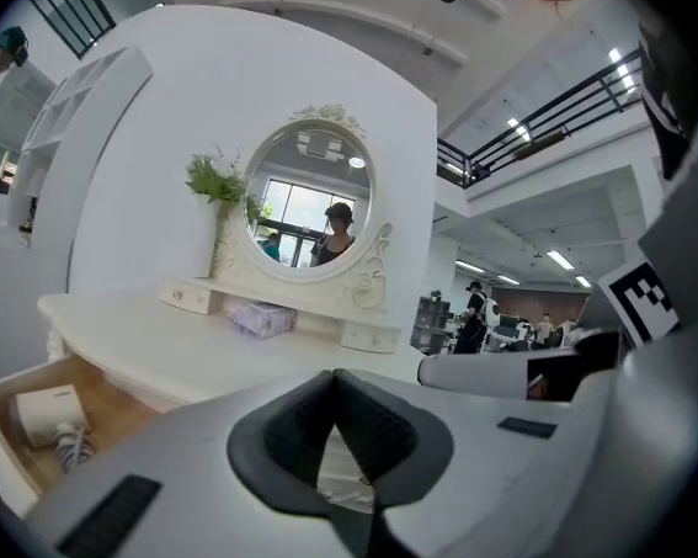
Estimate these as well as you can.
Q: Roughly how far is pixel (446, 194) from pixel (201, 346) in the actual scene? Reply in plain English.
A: Roughly 3.221 metres.
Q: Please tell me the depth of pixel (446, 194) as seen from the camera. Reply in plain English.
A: Close to 2.552 metres.
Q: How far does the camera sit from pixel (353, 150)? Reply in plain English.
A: Roughly 0.622 metres from the viewpoint.
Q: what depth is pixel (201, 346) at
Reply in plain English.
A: That's 0.270 metres.
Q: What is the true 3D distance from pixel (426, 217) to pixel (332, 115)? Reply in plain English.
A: I'd say 0.545 metres.
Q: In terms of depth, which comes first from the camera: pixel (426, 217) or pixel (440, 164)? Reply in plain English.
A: Should be pixel (426, 217).
